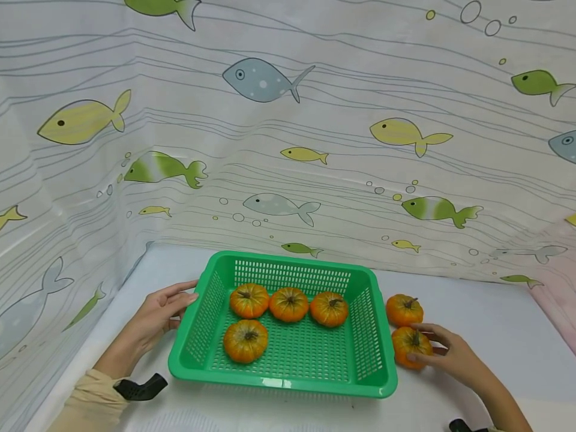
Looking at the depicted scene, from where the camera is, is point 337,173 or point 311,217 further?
point 311,217

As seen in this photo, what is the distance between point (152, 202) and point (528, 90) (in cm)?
71.2

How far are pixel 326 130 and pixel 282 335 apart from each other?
446 mm

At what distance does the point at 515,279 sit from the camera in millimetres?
738

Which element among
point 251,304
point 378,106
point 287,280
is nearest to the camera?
point 378,106

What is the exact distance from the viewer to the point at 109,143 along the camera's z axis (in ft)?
1.292

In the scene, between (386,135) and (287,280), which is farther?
(287,280)

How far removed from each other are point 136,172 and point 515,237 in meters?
0.781

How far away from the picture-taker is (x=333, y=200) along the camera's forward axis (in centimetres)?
60.6

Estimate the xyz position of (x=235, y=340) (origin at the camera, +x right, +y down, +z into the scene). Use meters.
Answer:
(-0.091, 0.241, 0.492)

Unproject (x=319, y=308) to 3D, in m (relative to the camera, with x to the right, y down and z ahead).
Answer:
(0.063, 0.208, 0.566)

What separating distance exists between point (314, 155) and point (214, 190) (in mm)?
222

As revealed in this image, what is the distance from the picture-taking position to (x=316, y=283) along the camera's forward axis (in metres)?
0.620

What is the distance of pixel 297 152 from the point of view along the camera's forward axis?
1.753 feet

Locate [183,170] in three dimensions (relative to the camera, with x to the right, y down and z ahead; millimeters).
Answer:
(-203, -98, 554)

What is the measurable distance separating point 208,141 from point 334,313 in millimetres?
438

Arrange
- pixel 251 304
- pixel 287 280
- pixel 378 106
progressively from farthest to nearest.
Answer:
pixel 287 280, pixel 251 304, pixel 378 106

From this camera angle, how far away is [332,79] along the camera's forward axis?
448mm

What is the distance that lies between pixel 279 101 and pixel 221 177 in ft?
0.656

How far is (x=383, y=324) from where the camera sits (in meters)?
0.495

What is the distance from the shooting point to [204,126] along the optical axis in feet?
1.615

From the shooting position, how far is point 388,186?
577 mm
